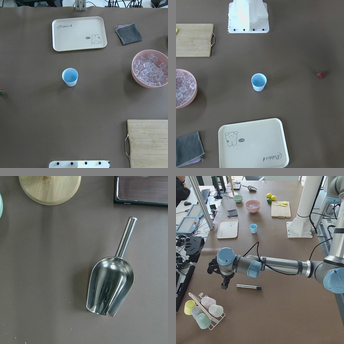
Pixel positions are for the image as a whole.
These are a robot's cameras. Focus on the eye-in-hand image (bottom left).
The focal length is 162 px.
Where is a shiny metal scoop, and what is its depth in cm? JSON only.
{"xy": [109, 284], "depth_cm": 37.6}
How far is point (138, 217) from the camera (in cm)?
40.8
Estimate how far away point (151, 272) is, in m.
0.405
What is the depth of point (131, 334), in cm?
39.8
